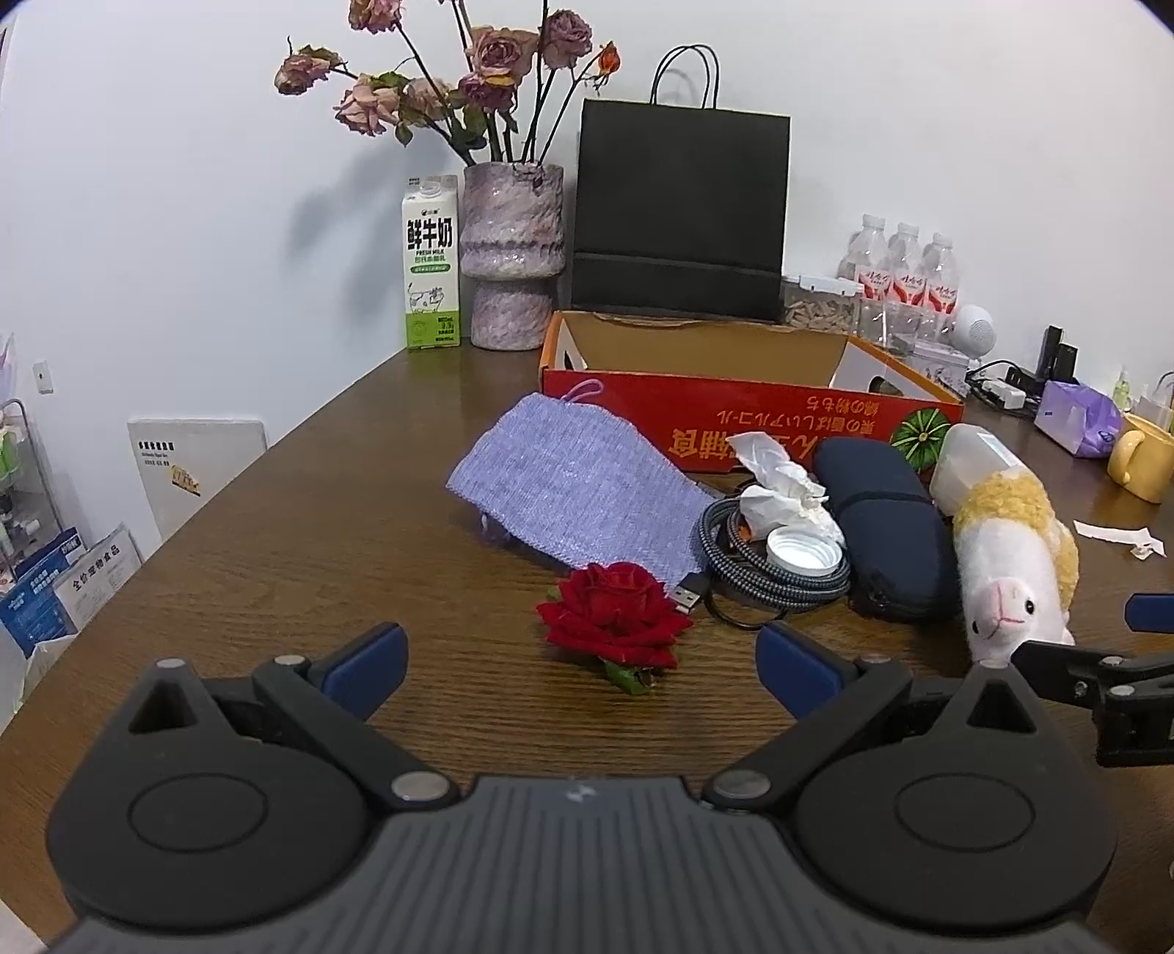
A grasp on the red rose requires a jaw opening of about 5 centimetres.
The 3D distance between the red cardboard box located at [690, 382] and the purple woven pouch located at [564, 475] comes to 11 centimetres.
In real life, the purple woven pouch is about 14 centimetres long.
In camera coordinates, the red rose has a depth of 21 centimetres.
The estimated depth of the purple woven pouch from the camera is 30 centimetres.
